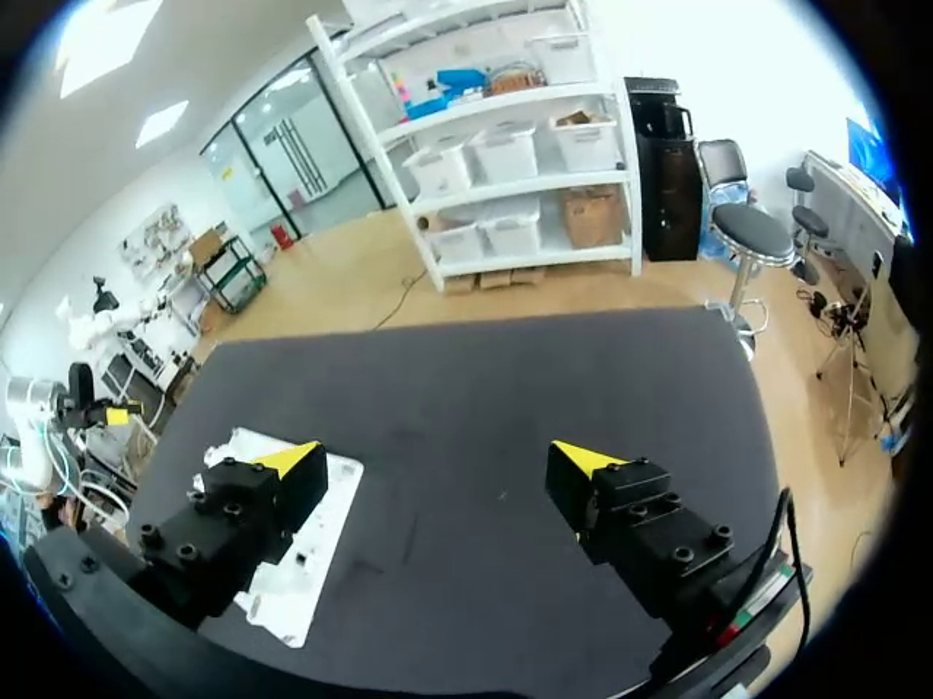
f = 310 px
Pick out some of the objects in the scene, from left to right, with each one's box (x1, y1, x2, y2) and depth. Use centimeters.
1. brown cardboard box: [188, 229, 223, 269], 257.7 cm
2. white metal shelf: [379, 83, 614, 144], 97.8 cm
3. white storage bin: [402, 137, 472, 197], 119.3 cm
4. white metal shelf: [411, 162, 630, 216], 112.0 cm
5. white storage bin: [427, 223, 484, 264], 148.8 cm
6. white metal shelf: [439, 217, 633, 278], 140.4 cm
7. white storage bin: [469, 121, 538, 183], 109.4 cm
8. white storage bin: [478, 197, 541, 256], 133.6 cm
9. brown basket: [488, 71, 544, 96], 90.9 cm
10. white storage bin: [551, 119, 622, 172], 95.6 cm
11. brown basket: [561, 185, 628, 249], 120.6 cm
12. black cabinet: [625, 77, 703, 261], 92.1 cm

